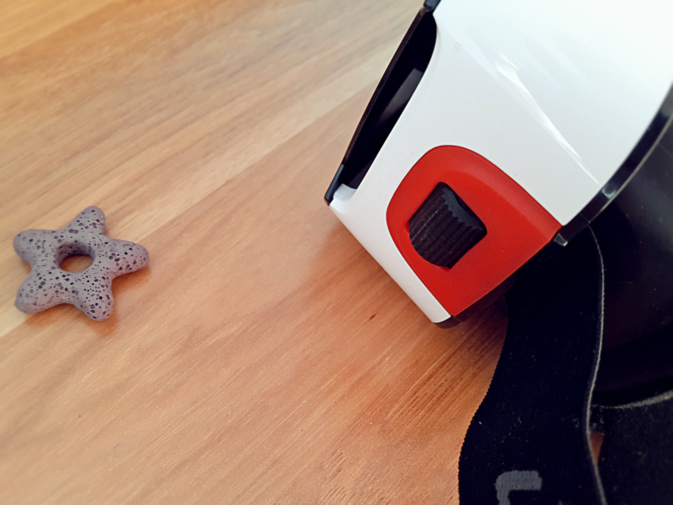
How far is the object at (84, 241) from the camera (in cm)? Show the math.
Opposite edges: (16, 253), (148, 253)
Actual span ≈ 4.4 cm
Span in pixels = 148 − 16 = 132 px
Focal length ≈ 600 px
Depth = focal length × actual span ÷ span in pixels = 600 × 4.4 ÷ 132 = 20.0 cm
